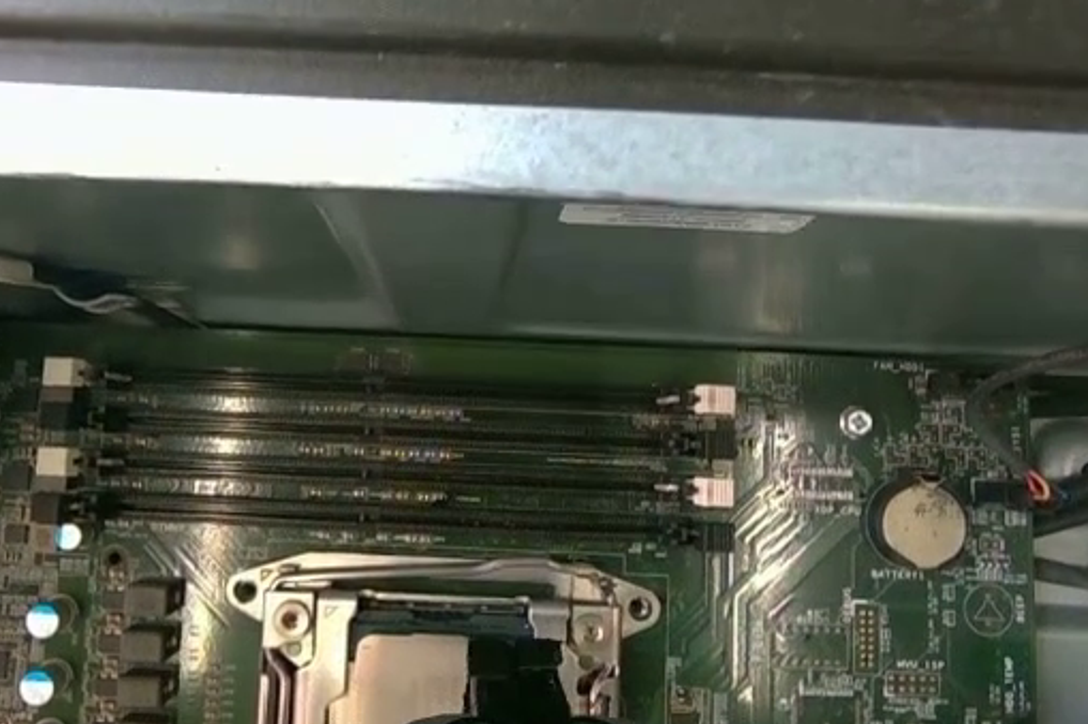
the coin battery @ (x=918, y=517), width
Answer: 0.9 inches.
Camera distance of the coin battery @ (x=918, y=517)?
Answer: 7.8 inches.
